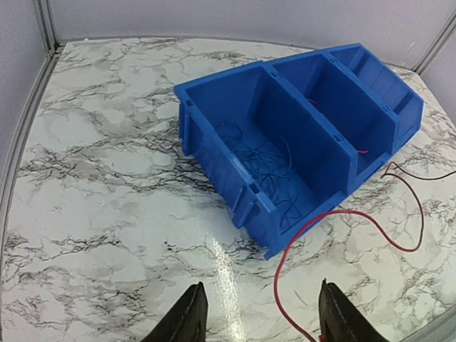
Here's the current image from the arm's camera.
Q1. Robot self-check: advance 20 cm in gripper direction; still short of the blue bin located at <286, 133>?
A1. Yes

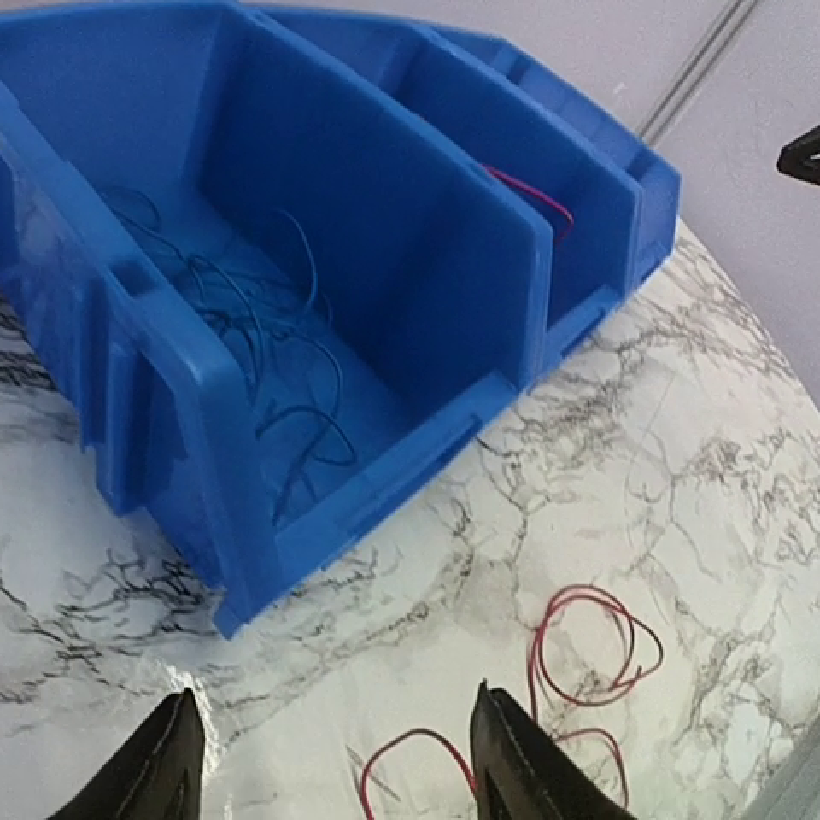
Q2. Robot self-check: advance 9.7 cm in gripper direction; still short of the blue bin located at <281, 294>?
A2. Yes

